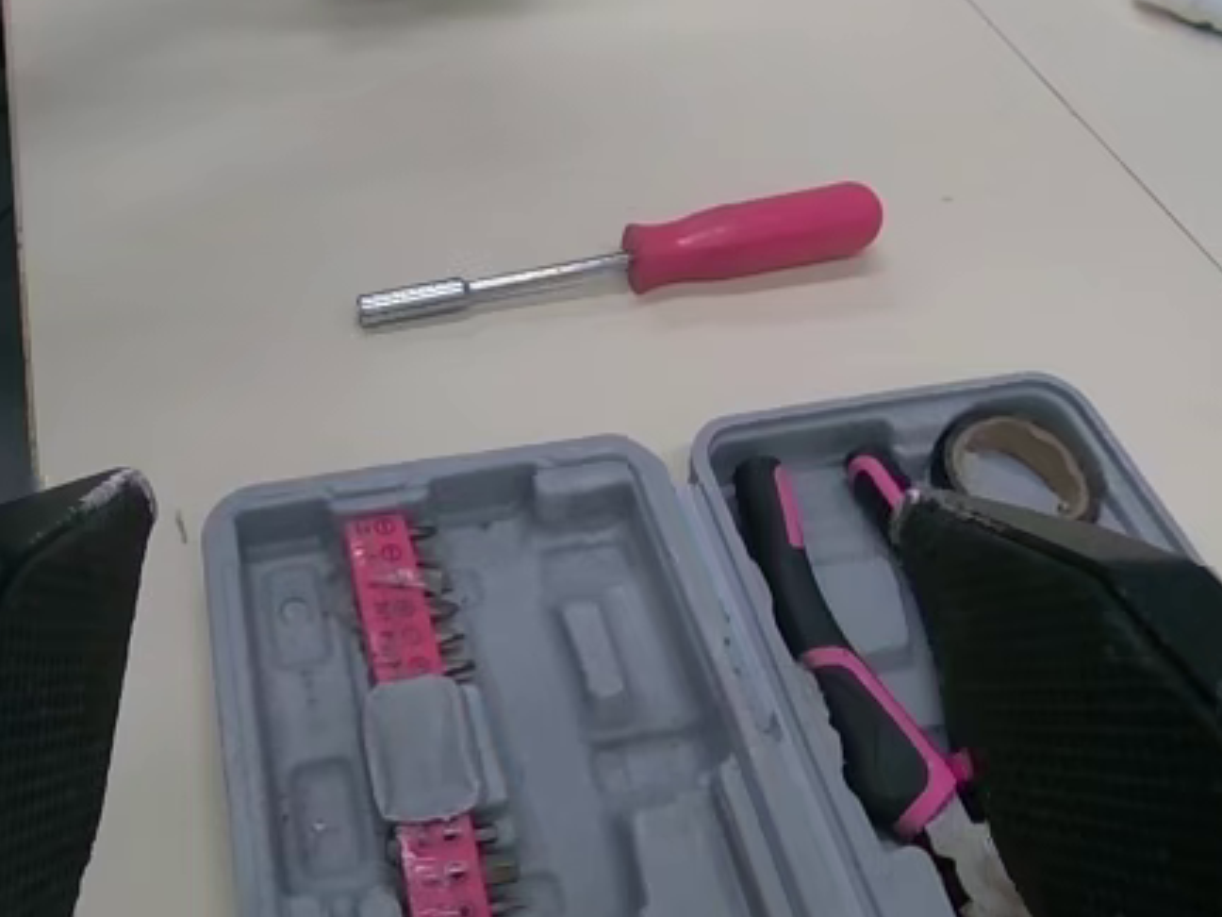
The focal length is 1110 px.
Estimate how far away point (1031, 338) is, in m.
0.344
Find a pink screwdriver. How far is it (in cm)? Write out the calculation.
Position in the image: (833, 219)
Edges: (356, 312), (882, 213)
Size in pixels = sqrt((882 - 356)**2 + (312 - 213)**2) = 535 px
Actual size ~ 16.9 cm
Depth = focal length * actual size / size in pixels = 1110 * 16.9 / 535 = 35.1 cm
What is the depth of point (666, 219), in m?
0.370
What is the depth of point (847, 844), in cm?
23.4
